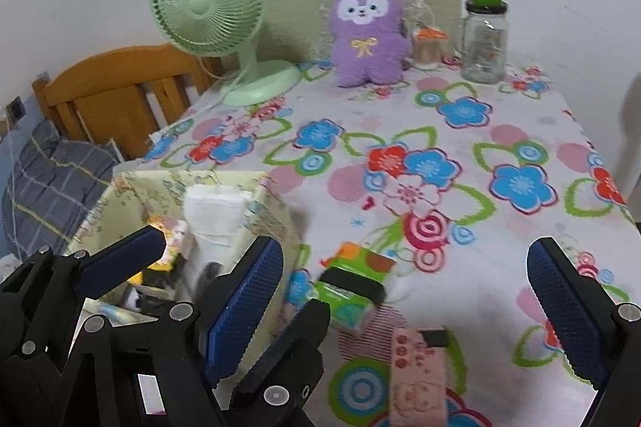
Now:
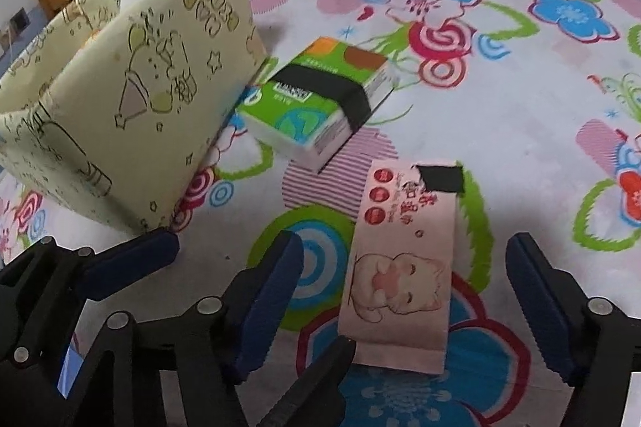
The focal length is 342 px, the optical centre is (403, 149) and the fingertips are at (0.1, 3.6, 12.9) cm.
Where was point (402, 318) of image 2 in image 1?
[423, 413]
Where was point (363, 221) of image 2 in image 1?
[394, 366]
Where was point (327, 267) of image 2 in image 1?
[377, 391]
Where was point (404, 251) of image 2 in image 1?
[419, 380]
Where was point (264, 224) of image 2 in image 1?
[333, 371]
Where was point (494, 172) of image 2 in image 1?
[465, 329]
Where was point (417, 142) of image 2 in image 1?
[419, 316]
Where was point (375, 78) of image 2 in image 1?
[387, 275]
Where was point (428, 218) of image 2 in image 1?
[430, 362]
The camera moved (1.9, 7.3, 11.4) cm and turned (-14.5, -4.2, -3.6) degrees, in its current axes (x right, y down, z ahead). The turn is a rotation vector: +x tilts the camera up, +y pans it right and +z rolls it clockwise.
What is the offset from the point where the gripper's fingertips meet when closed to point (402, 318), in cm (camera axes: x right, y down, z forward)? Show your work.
Match in image 1: (423, 413)
Lens distortion: significant, but it mostly cancels in the depth
With the camera's turn undone = (423, 413) rotated by (14.5, 4.2, 3.6) degrees = (432, 298)
Parallax in x = 432 - 402 = 30 px
Pixels from centre = 432 - 403 = 29 px
Depth = (focal length * move right - pixels from centre * move ahead) / parallax = (342 * 1.9 - 29 * 11.4) / 30 = (649.8 - 330.6) / 30 = 319.2 / 30 = 10.6 cm
Right of the camera ~ 0.0 cm
Down from the camera ~ 5.8 cm
From the fingertips = (right, down, depth) - fingertips = (0.0, 5.8, 10.6) - (0.1, 3.6, 12.9) = (-0.1, 2.2, -2.3) cm
Between the fingers? maybe
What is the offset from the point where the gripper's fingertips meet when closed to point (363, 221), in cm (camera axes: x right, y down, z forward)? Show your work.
Match in image 1: (394, 366)
Lens distortion: too large to triangulate
Depth by eye ~ 13.8 cm
Right of the camera = (x - centre x) * depth / focal length = (363 - 403) * 13.8 / 342 = -1.6 cm
Down from the camera = (y - centre y) * depth / focal length = (221 - 149) * 13.8 / 342 = 2.9 cm
From the fingertips = (right, down, depth) - fingertips = (-1.6, 2.9, 13.8) - (0.1, 3.6, 12.9) = (-1.7, -0.7, 0.9) cm
Between the fingers? maybe
